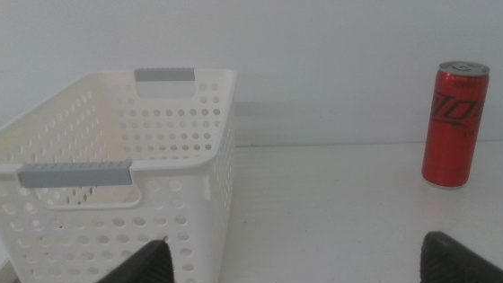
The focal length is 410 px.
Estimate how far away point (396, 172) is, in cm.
56.4
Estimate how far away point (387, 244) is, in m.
0.419
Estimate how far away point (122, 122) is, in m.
0.522
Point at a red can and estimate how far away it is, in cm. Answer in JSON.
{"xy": [462, 77], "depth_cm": 42.2}
